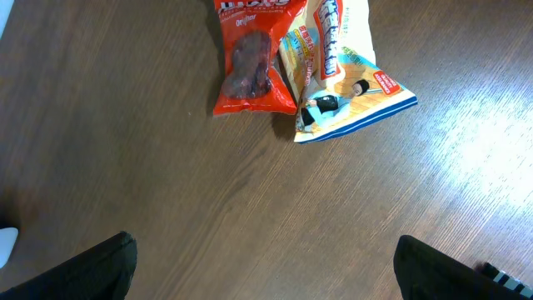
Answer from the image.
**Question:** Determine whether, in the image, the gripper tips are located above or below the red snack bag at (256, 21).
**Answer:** The gripper tips appear below the red snack bag at (256, 21) in the image.

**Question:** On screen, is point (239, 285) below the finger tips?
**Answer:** Yes.

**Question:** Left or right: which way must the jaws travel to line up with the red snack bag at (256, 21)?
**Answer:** I'm going with left.

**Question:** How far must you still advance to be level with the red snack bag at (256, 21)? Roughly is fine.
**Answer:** 25 centimetres forward.

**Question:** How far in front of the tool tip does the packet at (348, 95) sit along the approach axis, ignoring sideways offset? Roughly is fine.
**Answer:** That'd be 22 centimetres.

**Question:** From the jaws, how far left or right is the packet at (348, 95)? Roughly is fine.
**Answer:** Approximately 9 centimetres right.

